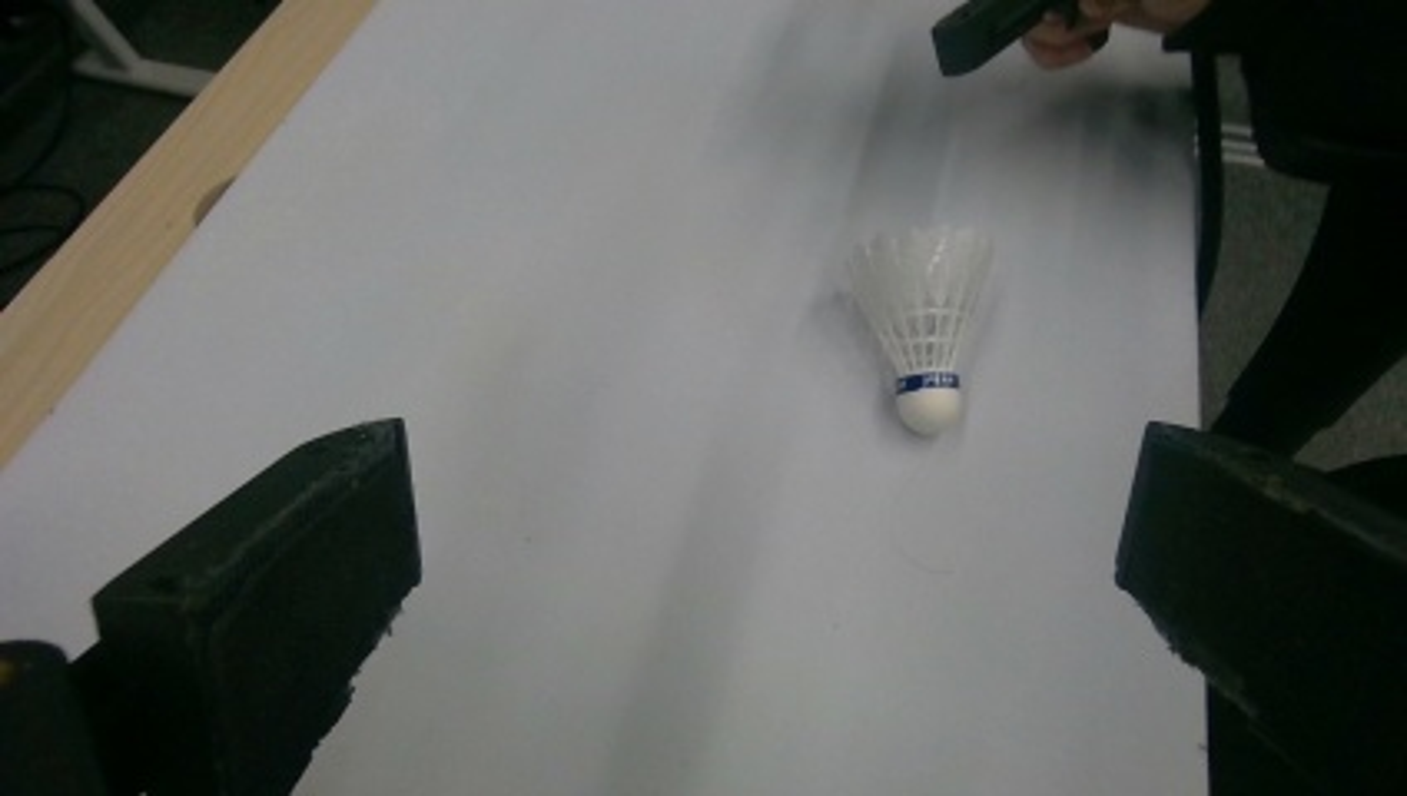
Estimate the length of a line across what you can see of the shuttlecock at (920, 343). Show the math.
Real size ≈ 8.3 cm
Edge pixels: (920, 230), (920, 436)
Size in the image = 436 − 230 = 206 px
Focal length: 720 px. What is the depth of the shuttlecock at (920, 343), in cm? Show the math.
Distance = focal length × real size ÷ size in the image = 720 × 8.3 ÷ 206 = 29.0 cm
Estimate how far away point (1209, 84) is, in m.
0.384
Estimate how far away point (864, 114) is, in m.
0.398
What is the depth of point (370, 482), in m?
0.073
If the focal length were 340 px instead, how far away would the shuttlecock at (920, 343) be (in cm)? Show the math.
Distance = focal length × real size ÷ size in the image = 340 × 8.3 ÷ 206 = 13.7 cm
